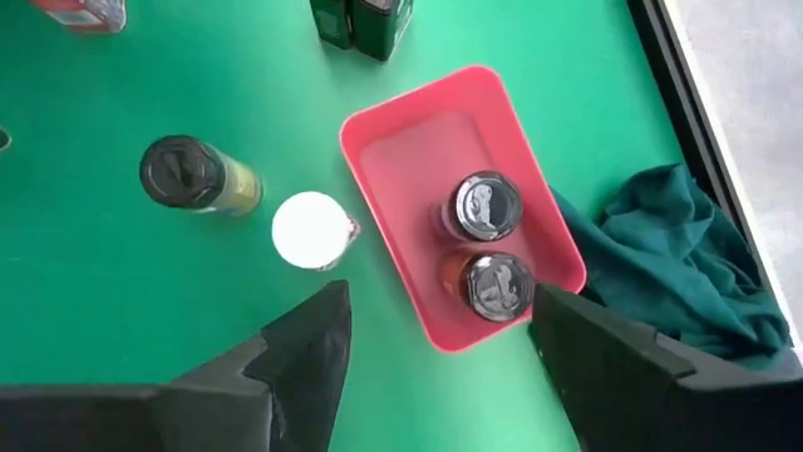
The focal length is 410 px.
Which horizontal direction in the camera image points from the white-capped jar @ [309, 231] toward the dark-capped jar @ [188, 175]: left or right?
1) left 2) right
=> 1)
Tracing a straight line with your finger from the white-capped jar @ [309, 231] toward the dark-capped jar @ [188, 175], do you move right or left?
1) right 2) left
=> 2)
